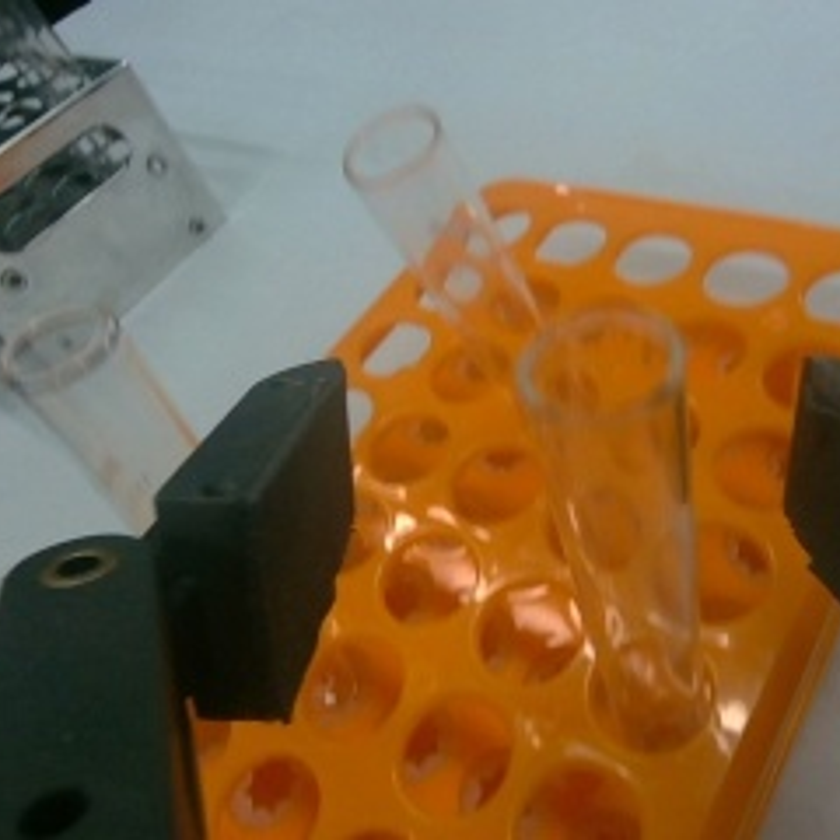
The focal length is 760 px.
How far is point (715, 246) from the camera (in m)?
0.172
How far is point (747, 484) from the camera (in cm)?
13.3
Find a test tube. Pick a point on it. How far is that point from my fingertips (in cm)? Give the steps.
Where the fingertips would meet: at (577, 464), depth ≈ 11.2 cm
Test tube: at (78, 369), depth ≈ 9.1 cm
Forward = object depth - fingertip depth = 9.1 - 11.2 = -2.1 cm
Right of the fingertips ≈ -6.2 cm
Down from the fingertips ≈ -1.3 cm
Distance = sqrt(forward^2 + right^2 + down^2) = sqrt((-2.1)^2 + (-6.2)^2 + (-1.3)^2) = 6.7 cm
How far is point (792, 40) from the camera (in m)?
0.308
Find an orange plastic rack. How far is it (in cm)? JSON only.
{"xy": [449, 743], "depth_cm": 12.2}
